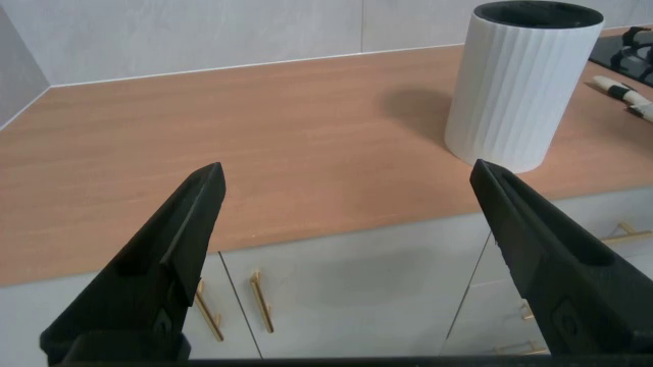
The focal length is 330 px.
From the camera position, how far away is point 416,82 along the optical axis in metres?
0.724

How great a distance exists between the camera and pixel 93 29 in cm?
73.0

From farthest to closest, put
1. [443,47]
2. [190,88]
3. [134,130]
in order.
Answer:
1. [443,47]
2. [190,88]
3. [134,130]

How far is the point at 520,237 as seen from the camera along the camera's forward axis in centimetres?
9.6

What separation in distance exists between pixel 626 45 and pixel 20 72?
55.76 inches

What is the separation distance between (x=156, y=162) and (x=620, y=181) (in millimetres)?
680

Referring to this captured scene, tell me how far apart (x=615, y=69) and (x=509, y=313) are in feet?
1.985

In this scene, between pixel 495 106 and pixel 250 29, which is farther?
pixel 250 29

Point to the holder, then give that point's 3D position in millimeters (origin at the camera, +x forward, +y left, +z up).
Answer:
(520, 87), at (392, -234, 121)

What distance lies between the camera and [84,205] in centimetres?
45.0

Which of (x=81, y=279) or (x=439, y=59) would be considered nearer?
(x=81, y=279)

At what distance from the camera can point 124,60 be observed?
2.576ft

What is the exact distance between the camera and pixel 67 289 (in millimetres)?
376

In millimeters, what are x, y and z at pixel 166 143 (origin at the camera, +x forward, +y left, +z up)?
(563, 273, 77)

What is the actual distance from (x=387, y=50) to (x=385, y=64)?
94 millimetres

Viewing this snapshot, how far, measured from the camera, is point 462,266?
1.788 ft

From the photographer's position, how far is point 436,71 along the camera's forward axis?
0.766m

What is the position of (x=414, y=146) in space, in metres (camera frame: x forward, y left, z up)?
(0.528, -0.142, 0.067)
